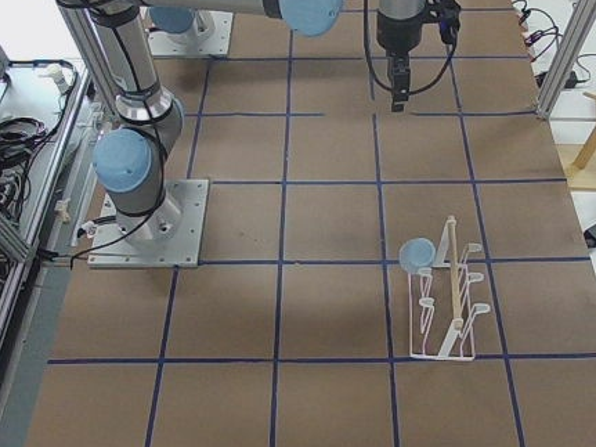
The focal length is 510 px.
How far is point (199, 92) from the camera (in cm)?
146.5
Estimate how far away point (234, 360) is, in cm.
106.1
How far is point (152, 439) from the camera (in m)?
0.981
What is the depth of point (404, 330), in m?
1.090
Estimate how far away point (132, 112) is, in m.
1.070
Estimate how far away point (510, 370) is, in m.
1.048
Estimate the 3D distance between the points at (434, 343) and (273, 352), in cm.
34.1
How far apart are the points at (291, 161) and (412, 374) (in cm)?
64.6
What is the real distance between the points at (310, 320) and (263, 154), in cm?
50.4
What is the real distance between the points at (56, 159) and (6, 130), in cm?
31.2
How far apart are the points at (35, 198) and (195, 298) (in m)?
1.397
